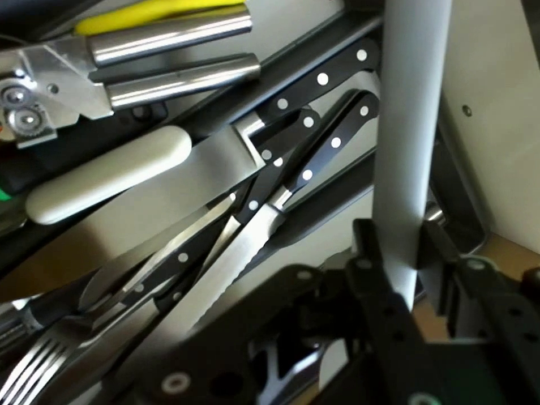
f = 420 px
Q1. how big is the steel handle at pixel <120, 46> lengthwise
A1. 9.8 centimetres

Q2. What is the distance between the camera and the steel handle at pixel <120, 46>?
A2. 24.3 centimetres

